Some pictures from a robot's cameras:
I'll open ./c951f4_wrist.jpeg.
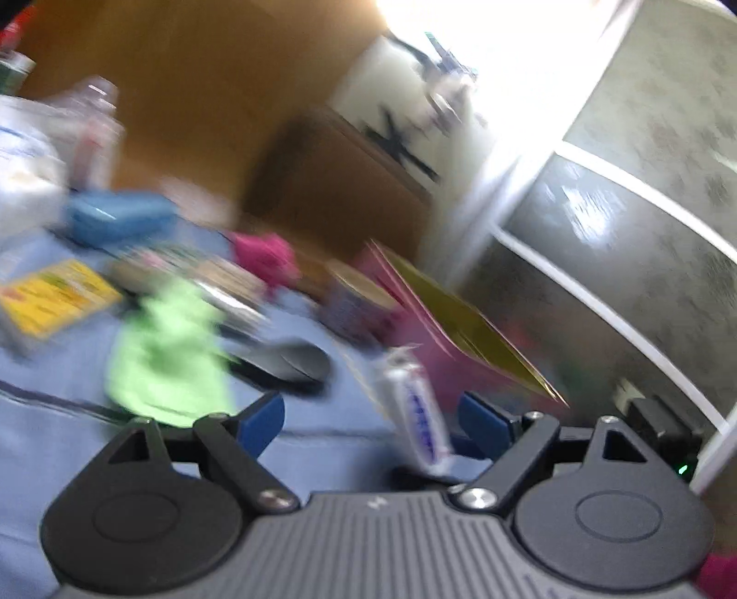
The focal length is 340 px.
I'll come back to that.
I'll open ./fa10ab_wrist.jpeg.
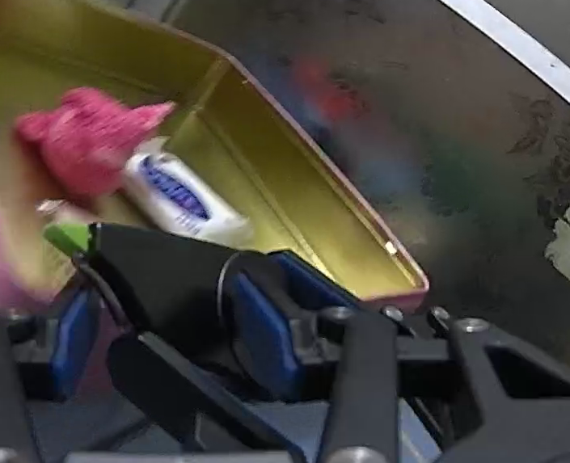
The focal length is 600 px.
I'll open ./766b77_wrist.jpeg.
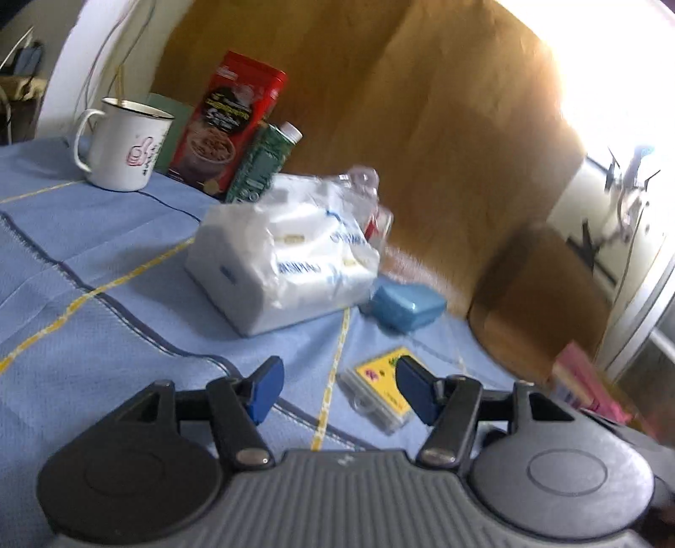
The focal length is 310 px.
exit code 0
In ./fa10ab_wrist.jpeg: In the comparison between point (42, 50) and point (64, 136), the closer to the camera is point (64, 136).
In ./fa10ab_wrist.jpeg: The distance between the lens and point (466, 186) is 19.7 in.
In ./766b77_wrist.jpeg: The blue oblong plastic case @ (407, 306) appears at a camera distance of 12.2 in.
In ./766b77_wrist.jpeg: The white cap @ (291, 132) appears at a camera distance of 14.5 in.
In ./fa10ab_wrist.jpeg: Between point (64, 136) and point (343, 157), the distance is 11.3 in.
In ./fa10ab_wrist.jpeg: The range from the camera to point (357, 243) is 17.1 in.
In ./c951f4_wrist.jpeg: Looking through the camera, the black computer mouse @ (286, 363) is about 9.3 in away.
